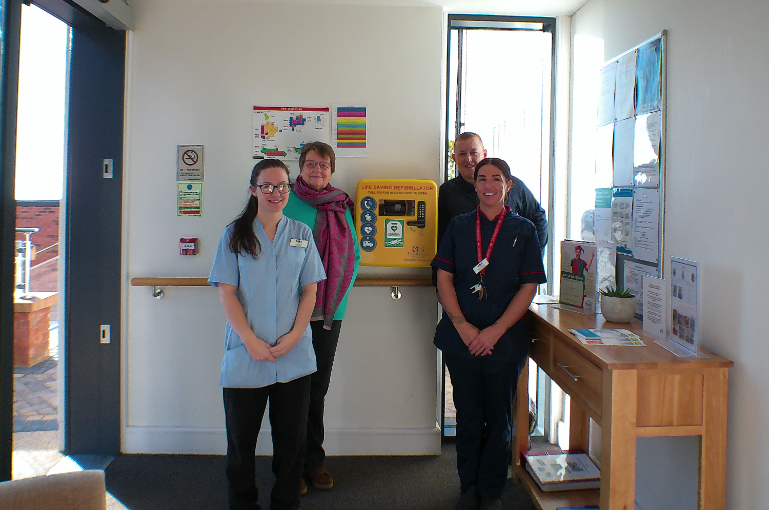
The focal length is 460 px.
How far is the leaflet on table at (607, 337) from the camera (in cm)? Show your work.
Opposite edges: (568, 329), (645, 345)
True size ≈ 29.6 cm
Size in pixels = √((645 - 568)² + (345 - 329)²) = 79 px
Depth = focal length · true size / size in pixels = 460 · 29.6 / 79 = 172.4 cm
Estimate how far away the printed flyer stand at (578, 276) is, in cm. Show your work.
Opposite edges: (580, 241), (578, 312)
True size ≈ 33.8 cm
Size in pixels = √((580 - 578)² + (312 - 241)²) = 71 px
Depth = focal length · true size / size in pixels = 460 · 33.8 / 71 = 219.0 cm
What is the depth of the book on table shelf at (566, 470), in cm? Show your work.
Opposite edges: (528, 471), (598, 468)
True size ≈ 35.2 cm
Size in pixels = √((598 - 528)² + (471 - 468)²) = 70 px
Depth = focal length · true size / size in pixels = 460 · 35.2 / 70 = 231.3 cm
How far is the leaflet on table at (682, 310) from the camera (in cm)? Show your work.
Opposite edges: (685, 259), (683, 346)
True size ≈ 30.3 cm
Size in pixels = √((685 - 683)² + (346 - 259)²) = 87 px
Depth = focal length · true size / size in pixels = 460 · 30.3 / 87 = 160.2 cm
